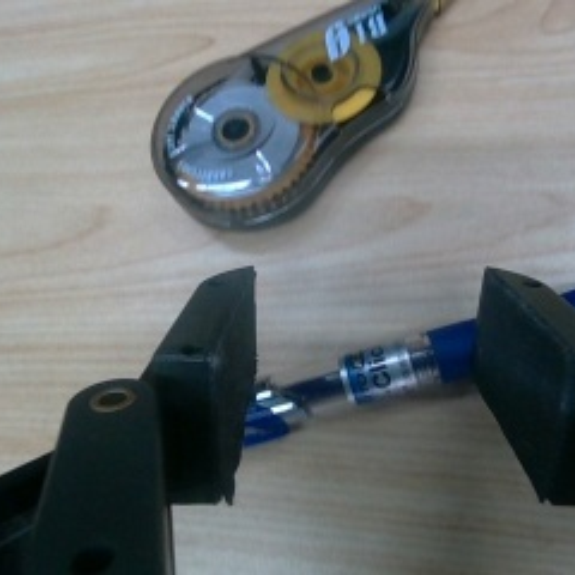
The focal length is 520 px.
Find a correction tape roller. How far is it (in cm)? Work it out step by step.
Pixel: (271, 113)
Endpoints: (163, 179), (414, 67)
Apparent size = sqrt((414 - 163)^2 + (179 - 67)^2) = 275 px
True size ≈ 7.2 cm
Depth = focal length * true size / apparent size = 520 * 7.2 / 275 = 13.6 cm
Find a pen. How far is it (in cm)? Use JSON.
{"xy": [389, 370], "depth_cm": 11.2}
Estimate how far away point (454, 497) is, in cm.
11.0
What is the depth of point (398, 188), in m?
0.136
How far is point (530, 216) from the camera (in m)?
0.126
